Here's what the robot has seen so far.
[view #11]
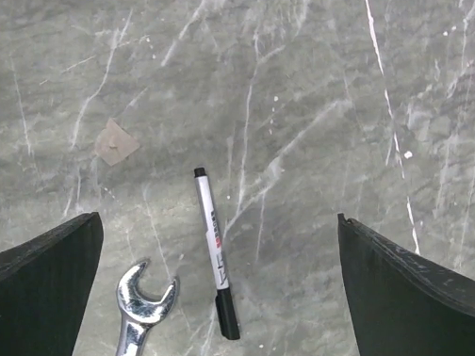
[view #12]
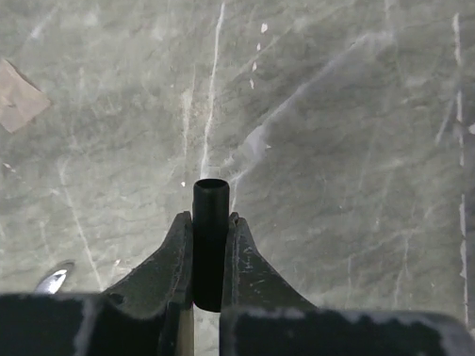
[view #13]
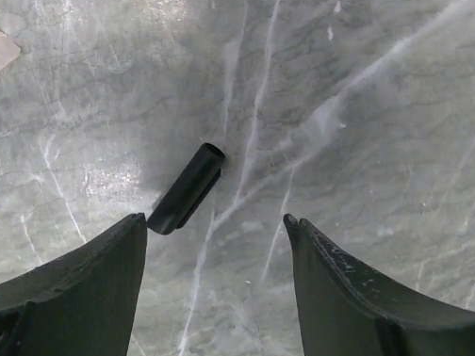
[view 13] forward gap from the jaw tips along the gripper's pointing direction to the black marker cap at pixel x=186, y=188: 1.8 centimetres
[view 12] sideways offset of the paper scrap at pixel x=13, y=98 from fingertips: Left 11.8 centimetres
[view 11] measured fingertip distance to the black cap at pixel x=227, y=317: 20.2 centimetres
